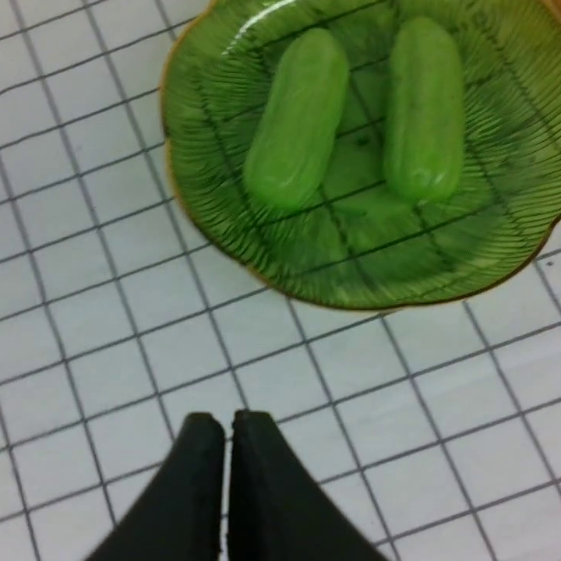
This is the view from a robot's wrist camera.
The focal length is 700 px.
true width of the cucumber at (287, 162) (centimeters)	4.5
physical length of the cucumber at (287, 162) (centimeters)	11.5
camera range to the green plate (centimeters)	42.5
